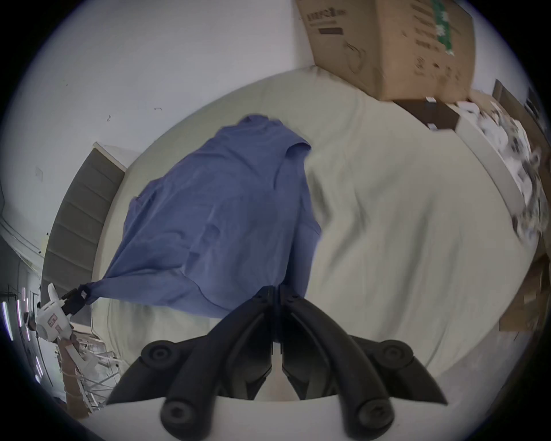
how far away is the surface at 346,182 from the camera in this shot
Give it in meters. Roughly is fine.
Answer: 0.24
Okay, the surface at 383,211 versus the surface at 198,118: which one's closer to the camera?
Answer: surface at 383,211
I'm trying to figure out if the surface at 312,246 or the surface at 267,137 is closer to the camera. Which?
Answer: surface at 312,246
What distance is the surface at 396,173 from the camera at, in meters? Roughly is fine.
Answer: 0.22
Is the surface at 326,143 more distant from the camera than 0.1 m?
Answer: Yes
What's the distance between the surface at 267,137 and the surface at 346,182, in meters? Roughly is fine.
Answer: 0.19
